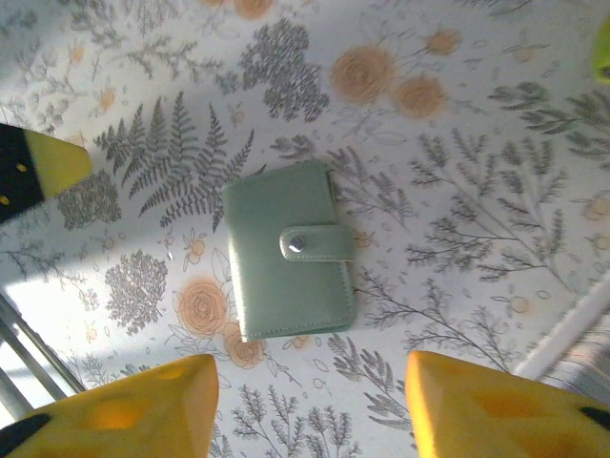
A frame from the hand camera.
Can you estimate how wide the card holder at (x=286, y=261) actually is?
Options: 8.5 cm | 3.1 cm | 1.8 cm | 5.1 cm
8.5 cm
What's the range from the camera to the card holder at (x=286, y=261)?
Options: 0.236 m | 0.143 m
0.236 m
